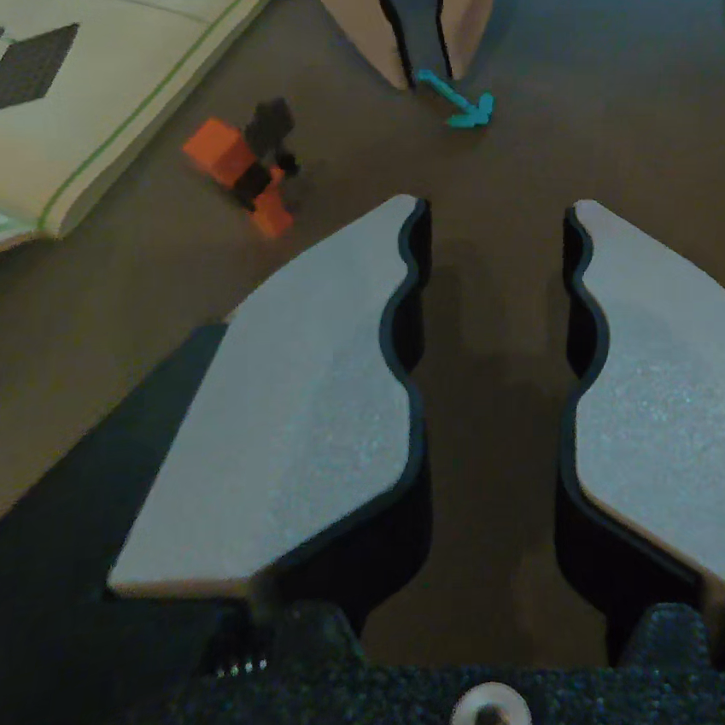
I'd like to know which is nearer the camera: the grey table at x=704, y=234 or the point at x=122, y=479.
the point at x=122, y=479
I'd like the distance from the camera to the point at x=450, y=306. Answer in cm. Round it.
21 cm
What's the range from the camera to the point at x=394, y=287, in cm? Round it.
10 cm
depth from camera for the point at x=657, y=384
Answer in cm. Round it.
8 cm
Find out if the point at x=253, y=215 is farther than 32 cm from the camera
no
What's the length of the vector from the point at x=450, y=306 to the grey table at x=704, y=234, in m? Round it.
0.08 m
